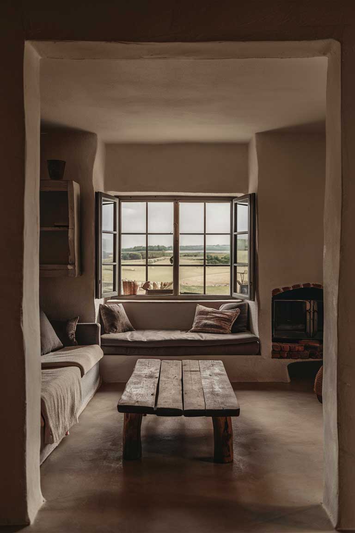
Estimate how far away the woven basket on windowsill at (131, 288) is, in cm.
636.3
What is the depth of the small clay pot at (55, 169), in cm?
507.4
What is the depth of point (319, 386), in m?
3.771
